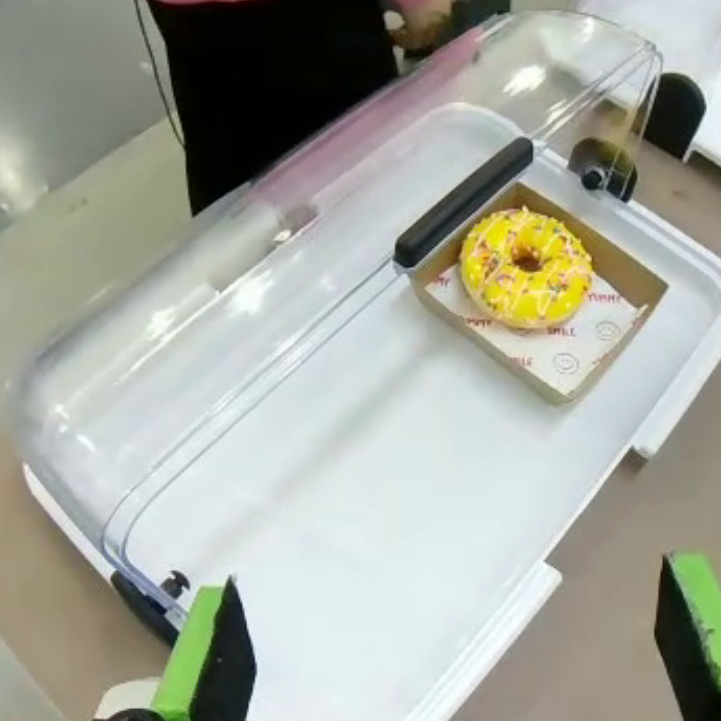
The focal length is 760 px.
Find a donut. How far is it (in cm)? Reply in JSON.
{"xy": [527, 272], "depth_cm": 51.8}
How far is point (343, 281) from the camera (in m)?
0.318
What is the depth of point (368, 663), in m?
0.405
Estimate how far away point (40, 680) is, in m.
0.380
